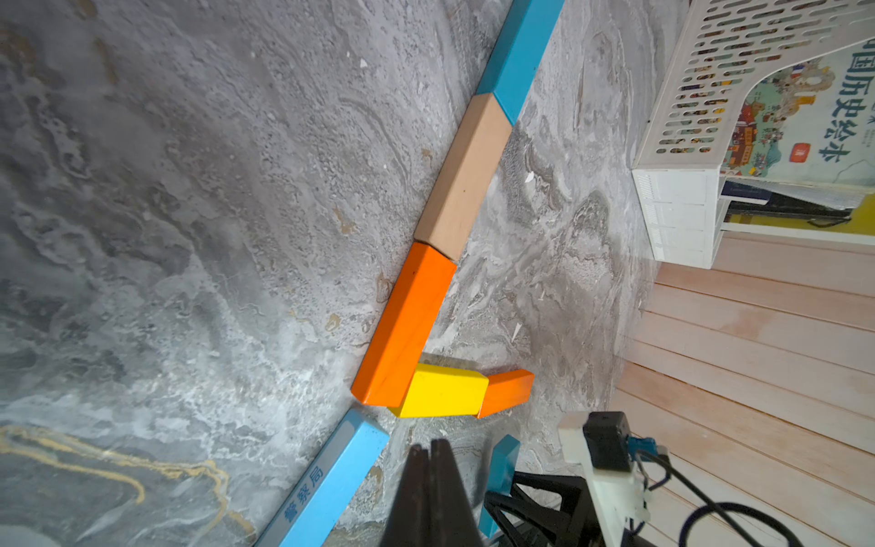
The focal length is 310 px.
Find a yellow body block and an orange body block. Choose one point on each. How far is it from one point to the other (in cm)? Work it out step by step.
Yellow body block: at (448, 392), depth ~ 21.3 cm
Orange body block: at (424, 281), depth ~ 17.5 cm
Gap in the image plane ~ 7.4 cm
Depth gap = 21.3 - 17.5 = 3.8 cm
Distance = sqrt(gap in the image plane**2 + depth gap**2) = sqrt(7.4**2 + 3.8**2) = 8.3 cm
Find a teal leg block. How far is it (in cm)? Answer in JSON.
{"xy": [499, 84], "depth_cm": 17.9}
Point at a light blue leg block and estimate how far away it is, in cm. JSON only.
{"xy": [308, 515], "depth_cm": 15.8}
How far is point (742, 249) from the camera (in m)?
0.648
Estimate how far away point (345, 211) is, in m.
0.147
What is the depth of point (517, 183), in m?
0.239
